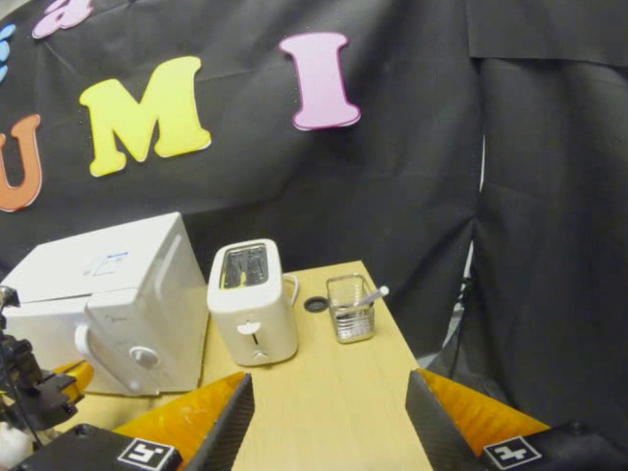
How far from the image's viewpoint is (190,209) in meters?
0.80

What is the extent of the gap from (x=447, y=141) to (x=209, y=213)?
711mm

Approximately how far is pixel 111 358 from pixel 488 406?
0.48m

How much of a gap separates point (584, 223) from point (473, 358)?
2.949 ft

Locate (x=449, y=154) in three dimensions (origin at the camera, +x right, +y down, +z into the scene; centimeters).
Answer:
(39.6, -27.7, 83.4)

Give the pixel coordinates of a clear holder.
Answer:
(349, 314)

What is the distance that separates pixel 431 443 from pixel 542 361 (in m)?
0.97

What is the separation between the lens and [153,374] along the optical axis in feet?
1.33

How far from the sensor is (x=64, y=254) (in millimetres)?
495

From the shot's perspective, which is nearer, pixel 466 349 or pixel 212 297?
pixel 212 297

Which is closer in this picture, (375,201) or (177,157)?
(177,157)

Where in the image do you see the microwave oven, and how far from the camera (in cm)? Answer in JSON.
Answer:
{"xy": [112, 300], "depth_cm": 34.0}

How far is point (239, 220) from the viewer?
836 millimetres

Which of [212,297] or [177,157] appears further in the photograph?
[177,157]

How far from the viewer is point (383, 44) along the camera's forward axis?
0.67m

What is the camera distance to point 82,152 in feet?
2.20

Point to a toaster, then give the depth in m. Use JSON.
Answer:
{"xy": [255, 303], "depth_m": 0.468}

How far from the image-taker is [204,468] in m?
0.06

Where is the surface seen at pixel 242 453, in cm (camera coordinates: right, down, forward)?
(-10.9, 36.0, 34.4)

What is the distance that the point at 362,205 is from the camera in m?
0.88
